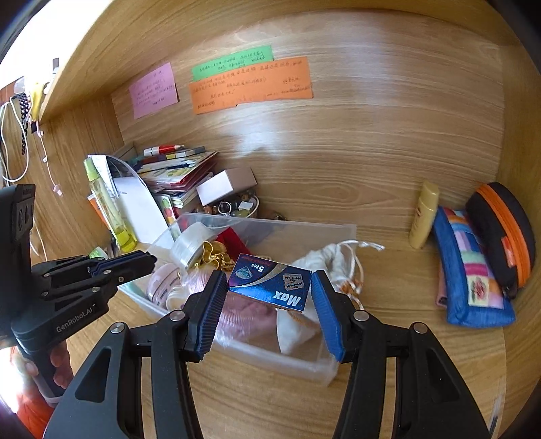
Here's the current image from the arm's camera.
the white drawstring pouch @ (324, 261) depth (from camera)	0.173 m
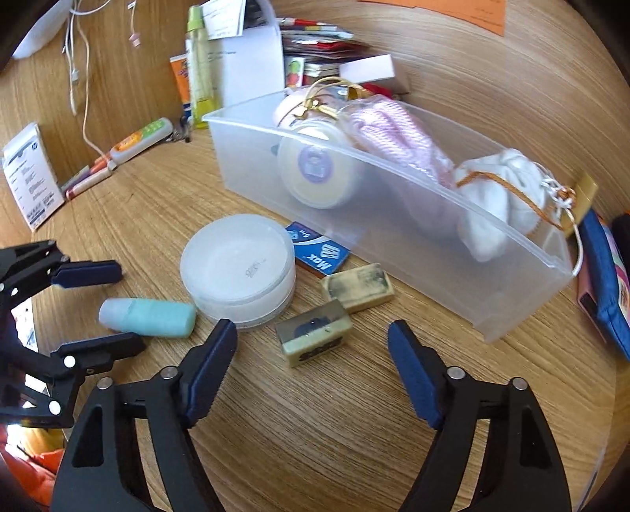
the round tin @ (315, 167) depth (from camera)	0.128 m
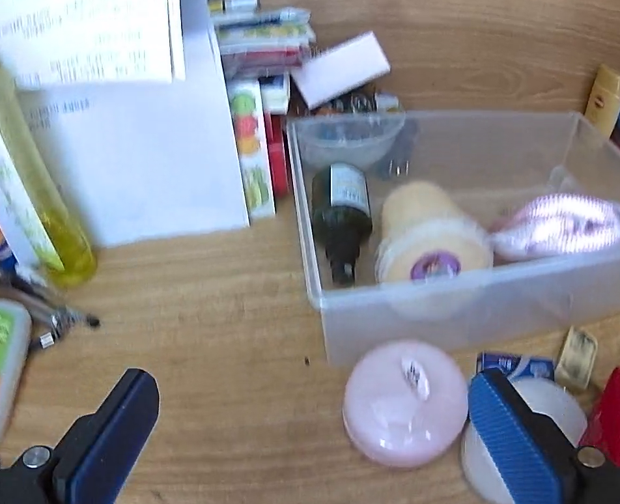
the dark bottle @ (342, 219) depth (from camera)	0.253 m
